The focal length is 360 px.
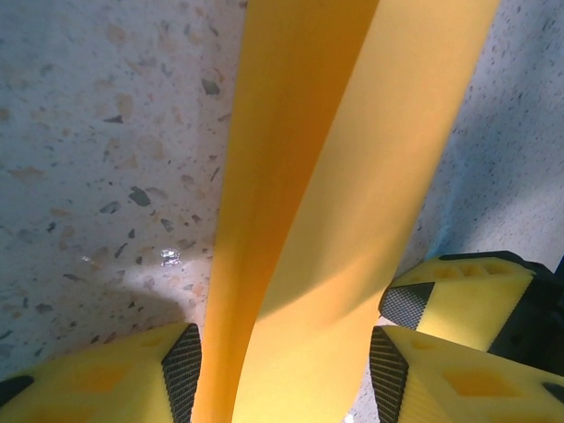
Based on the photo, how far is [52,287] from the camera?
68 millimetres

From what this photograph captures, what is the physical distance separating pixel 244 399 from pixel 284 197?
69 millimetres

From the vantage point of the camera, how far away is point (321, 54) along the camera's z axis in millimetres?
82

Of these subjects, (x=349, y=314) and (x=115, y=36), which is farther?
(x=349, y=314)

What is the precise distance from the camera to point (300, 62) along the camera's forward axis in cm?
8.2

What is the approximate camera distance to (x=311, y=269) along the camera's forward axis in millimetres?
108

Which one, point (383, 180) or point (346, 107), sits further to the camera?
point (383, 180)

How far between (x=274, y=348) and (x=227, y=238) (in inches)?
1.73

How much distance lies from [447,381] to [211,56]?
7.6 cm

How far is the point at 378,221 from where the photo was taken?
0.406 feet

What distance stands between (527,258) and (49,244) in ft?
1.325

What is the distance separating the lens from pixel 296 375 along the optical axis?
0.131m

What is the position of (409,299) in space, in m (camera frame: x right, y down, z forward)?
(0.058, 0.040, 0.163)

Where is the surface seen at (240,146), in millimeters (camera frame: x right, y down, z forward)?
(-9, -15, 83)

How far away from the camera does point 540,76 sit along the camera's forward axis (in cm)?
18.5

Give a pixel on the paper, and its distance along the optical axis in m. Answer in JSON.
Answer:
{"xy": [336, 172], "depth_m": 0.096}

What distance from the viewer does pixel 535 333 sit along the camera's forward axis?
0.536ft

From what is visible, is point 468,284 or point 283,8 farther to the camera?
point 468,284
